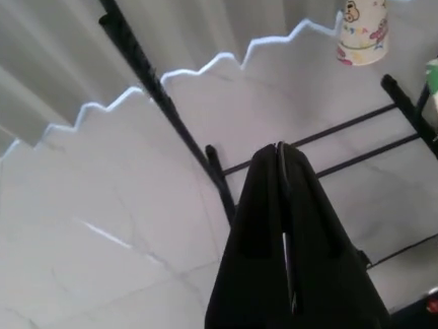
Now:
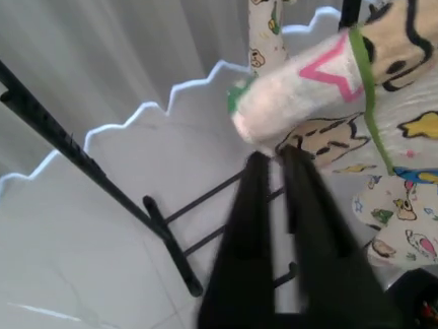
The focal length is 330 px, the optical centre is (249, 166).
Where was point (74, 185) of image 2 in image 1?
[145, 123]
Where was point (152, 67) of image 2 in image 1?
[235, 17]
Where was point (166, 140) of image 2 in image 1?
[237, 94]
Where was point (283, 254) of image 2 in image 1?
hidden
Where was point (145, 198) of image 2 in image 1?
[208, 147]
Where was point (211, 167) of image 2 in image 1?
[277, 128]
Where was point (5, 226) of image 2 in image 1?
[81, 150]
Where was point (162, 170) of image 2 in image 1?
[228, 123]
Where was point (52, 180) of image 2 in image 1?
[126, 114]
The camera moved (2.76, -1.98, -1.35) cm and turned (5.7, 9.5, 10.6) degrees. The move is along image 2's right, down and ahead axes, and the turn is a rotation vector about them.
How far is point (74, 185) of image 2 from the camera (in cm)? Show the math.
Same point in image 1: (145, 123)
Lens distortion: small
Corrected for the turn = (145, 123) rotated by (-5.7, -9.5, -10.6) degrees = (78, 180)
Shift in y = 180 - 185 = -5 px, too small to triangulate
Estimated depth ~ 132.4 cm
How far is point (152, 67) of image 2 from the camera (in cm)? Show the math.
Same point in image 1: (235, 17)
Lens distortion: small
Corrected for the turn = (235, 17) rotated by (-5.7, -9.5, -10.6) degrees = (157, 61)
Shift in y = 61 - 67 = -6 px, too small to triangulate
Estimated depth ~ 134.5 cm
